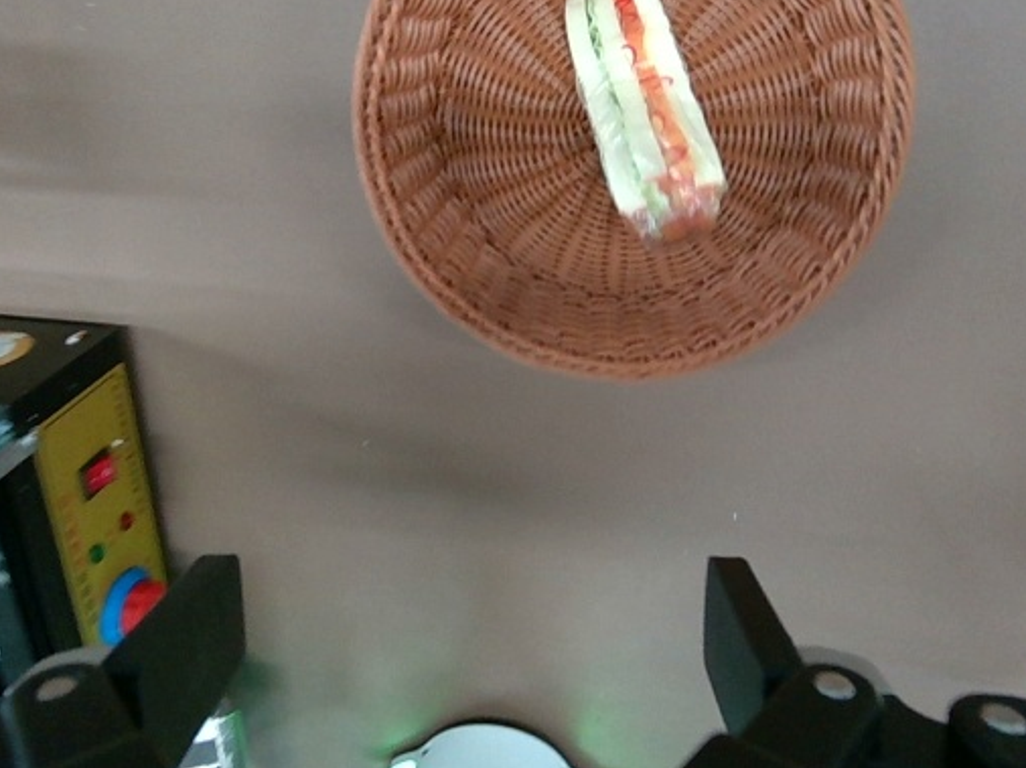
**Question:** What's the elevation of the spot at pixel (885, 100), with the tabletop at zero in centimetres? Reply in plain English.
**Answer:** Relative to the tabletop, the height of the spot at pixel (885, 100) is 5.3cm.

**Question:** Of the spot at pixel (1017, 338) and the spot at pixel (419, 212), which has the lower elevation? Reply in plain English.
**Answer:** Of the spot at pixel (1017, 338) and the spot at pixel (419, 212), the spot at pixel (1017, 338) is lower.

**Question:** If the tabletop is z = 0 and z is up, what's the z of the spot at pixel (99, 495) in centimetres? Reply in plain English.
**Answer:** The spot at pixel (99, 495) is 7.0cm above the tabletop.

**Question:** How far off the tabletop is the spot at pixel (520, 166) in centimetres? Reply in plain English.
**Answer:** The spot at pixel (520, 166) is 1.8cm above the tabletop.

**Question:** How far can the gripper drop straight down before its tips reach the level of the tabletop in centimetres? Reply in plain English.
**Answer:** To bring its tips level with the tabletop, the hand must descend 35.0cm.

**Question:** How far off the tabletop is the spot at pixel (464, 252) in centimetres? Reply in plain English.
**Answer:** The spot at pixel (464, 252) is 2.7cm above the tabletop.

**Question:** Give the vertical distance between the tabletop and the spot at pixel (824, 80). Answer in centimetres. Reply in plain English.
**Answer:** Relative to the tabletop, the height of the spot at pixel (824, 80) is 1.5cm.

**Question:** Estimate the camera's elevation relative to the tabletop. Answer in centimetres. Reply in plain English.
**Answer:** The camera is 47.7cm above the tabletop.

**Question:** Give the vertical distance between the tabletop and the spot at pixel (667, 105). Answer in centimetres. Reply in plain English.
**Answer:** Relative to the tabletop, the height of the spot at pixel (667, 105) is 9.7cm.

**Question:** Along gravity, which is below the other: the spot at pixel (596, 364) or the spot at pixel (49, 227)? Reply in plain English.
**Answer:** Of the spot at pixel (596, 364) and the spot at pixel (49, 227), the spot at pixel (49, 227) is lower.

